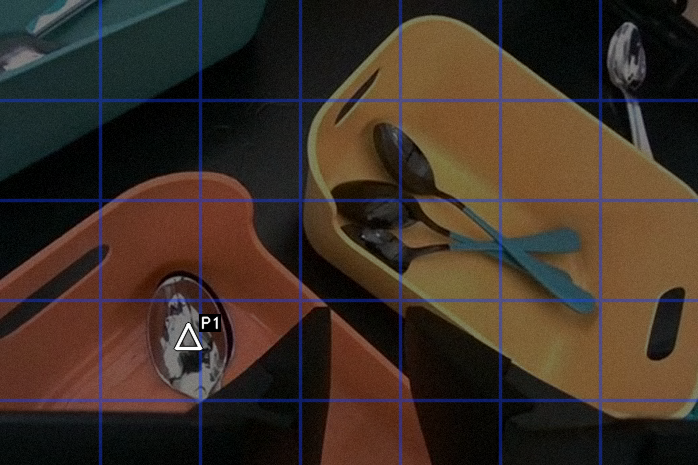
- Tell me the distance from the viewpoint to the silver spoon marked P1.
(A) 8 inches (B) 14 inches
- (A)
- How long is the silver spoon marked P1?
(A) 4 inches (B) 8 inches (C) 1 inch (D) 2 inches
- (D)
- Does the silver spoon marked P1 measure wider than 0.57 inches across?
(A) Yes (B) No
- (A)
